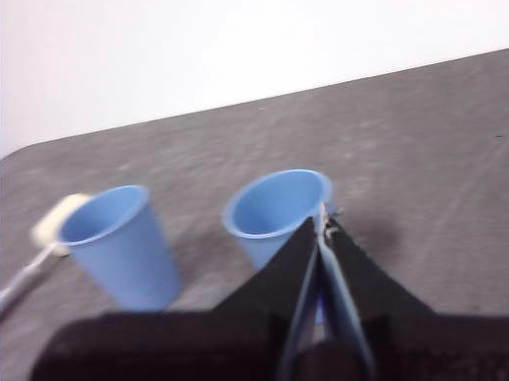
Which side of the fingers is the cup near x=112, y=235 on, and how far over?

Left 17.3 centimeters.

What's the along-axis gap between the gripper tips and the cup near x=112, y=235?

Roughly 20.4 centimeters.

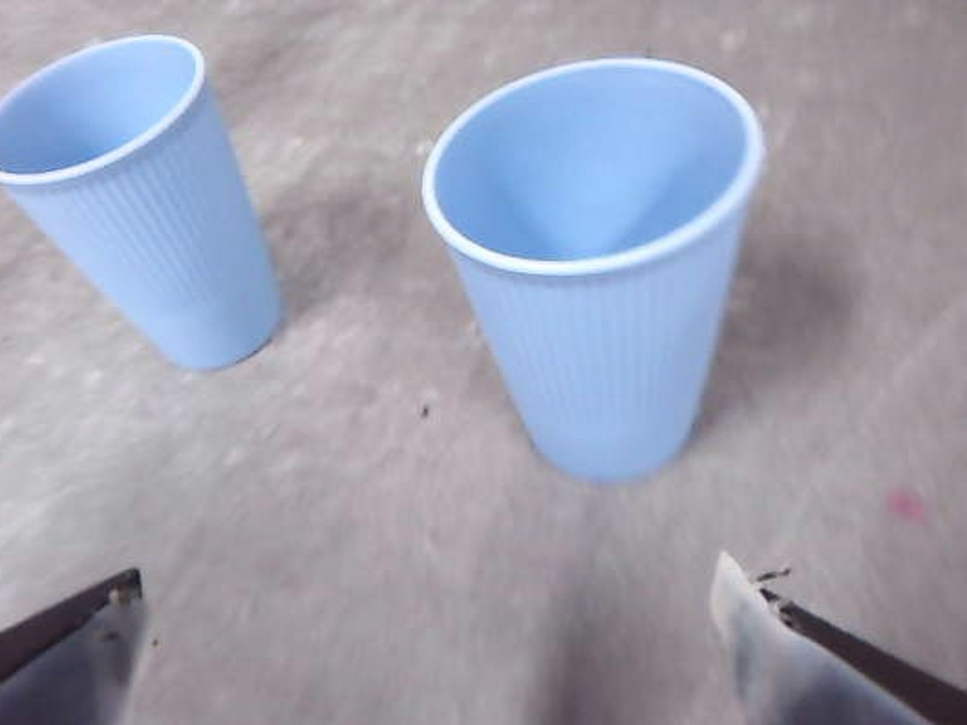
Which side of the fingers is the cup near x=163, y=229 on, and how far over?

Left 9.4 centimeters.

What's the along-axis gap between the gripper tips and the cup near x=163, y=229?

Roughly 17.3 centimeters.

